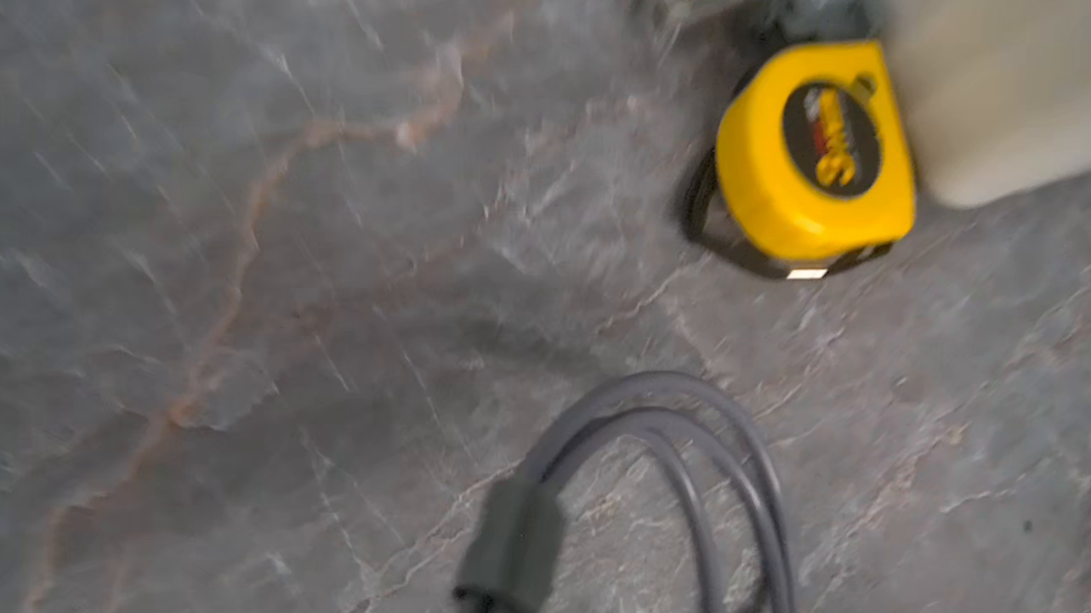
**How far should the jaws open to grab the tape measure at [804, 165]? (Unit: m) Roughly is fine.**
0.06 metres

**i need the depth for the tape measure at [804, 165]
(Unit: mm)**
162 millimetres

